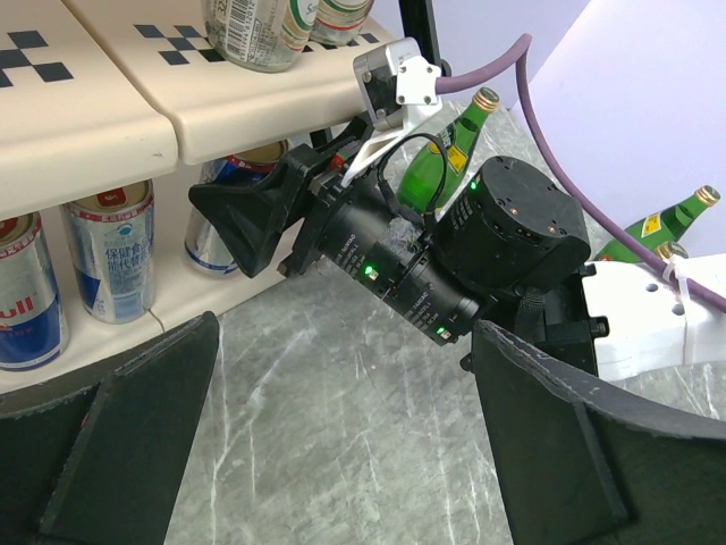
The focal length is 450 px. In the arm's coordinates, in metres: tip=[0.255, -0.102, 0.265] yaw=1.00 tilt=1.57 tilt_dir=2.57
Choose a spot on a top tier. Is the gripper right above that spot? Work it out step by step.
Top tier: pixel (225, 108)
Where the gripper would land: (228, 497)
Error right in the image ~ -0.063 m
Error up in the image ~ 0.132 m
Image right, in the arm's axes = (cos(yaw), sin(yaw)) = (cos(1.00), sin(1.00)) = (0.540, 0.841)
Image up, in the arm's axes = (-sin(yaw), cos(yaw)) = (-0.841, 0.540)
Move = error right * image right + error up * image up = -0.063 * (0.540, 0.841) + 0.132 * (-0.841, 0.540) = (-0.145, 0.018) m
Target = tip + move = (0.255, -0.102) + (-0.145, 0.018) = (0.110, -0.084) m
Distance to move = sqrt((-0.145)**2 + 0.018**2) = 0.146 m
Lined up (within 0.02 m)? 0.146 >= 0.02, so no
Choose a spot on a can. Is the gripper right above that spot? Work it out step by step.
Can: pixel (109, 224)
Where the gripper would land: (228, 497)
Error right in the image ~ -0.112 m
Error up in the image ~ 0.102 m
Image right, in the arm's axes = (cos(yaw), sin(yaw)) = (cos(1.00), sin(1.00)) = (0.540, 0.841)
Image up, in the arm's axes = (-sin(yaw), cos(yaw)) = (-0.841, 0.540)
Move = error right * image right + error up * image up = -0.112 * (0.540, 0.841) + 0.102 * (-0.841, 0.540) = (-0.146, -0.039) m
Target = tip + move = (0.255, -0.102) + (-0.146, -0.039) = (0.109, -0.141) m
Distance to move = sqrt((-0.146)**2 + (-0.039)**2) = 0.151 m
Lined up (within 0.02 m)? 0.151 >= 0.02, so no
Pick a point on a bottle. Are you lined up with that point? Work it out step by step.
Bottle: pixel (459, 136)
Where the gripper would land: (228, 497)
Error right in the image ~ 0.170 m
Error up in the image ~ 0.370 m
Image right, in the arm's axes = (cos(yaw), sin(yaw)) = (cos(1.00), sin(1.00)) = (0.540, 0.841)
Image up, in the arm's axes = (-sin(yaw), cos(yaw)) = (-0.841, 0.540)
Move = error right * image right + error up * image up = 0.170 * (0.540, 0.841) + 0.370 * (-0.841, 0.540) = (-0.219, 0.343) m
Target = tip + move = (0.255, -0.102) + (-0.219, 0.343) = (0.036, 0.241) m
Distance to move = sqrt((-0.219)**2 + 0.343**2) = 0.407 m
Lined up (within 0.02 m)? 0.407 >= 0.02, so no
